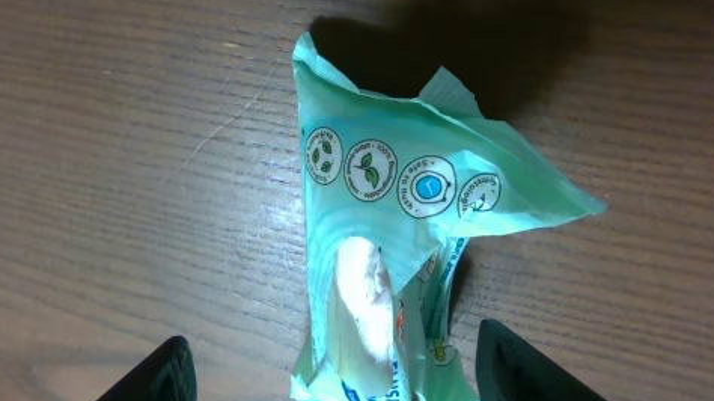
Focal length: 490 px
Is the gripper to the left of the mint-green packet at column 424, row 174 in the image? Yes
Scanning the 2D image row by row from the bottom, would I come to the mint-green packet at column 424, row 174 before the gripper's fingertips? No
